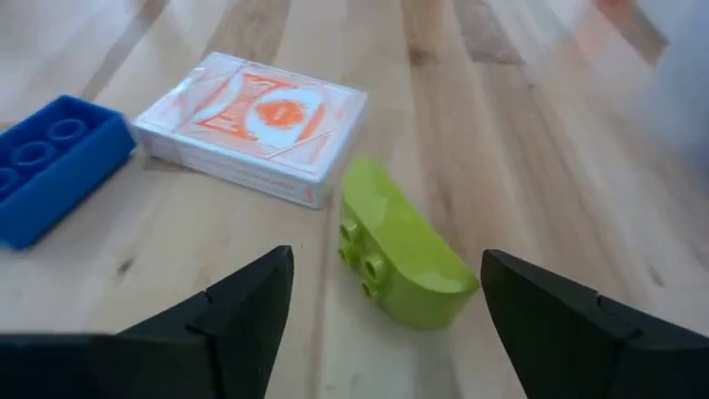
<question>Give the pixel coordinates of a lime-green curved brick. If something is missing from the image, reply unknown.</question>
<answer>(x=401, y=257)</answer>
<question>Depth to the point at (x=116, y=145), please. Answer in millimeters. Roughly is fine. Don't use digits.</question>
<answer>One hundred sixty millimetres</answer>
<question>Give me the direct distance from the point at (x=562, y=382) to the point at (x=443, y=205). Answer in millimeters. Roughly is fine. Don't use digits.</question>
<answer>One hundred two millimetres</answer>
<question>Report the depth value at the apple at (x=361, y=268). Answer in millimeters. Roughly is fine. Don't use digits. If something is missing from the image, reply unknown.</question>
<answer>unknown</answer>
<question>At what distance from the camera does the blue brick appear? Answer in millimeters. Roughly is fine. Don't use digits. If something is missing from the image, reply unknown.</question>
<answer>One hundred forty-two millimetres</answer>
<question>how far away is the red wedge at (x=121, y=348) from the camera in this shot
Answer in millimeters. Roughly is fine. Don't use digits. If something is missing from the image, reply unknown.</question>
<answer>unknown</answer>
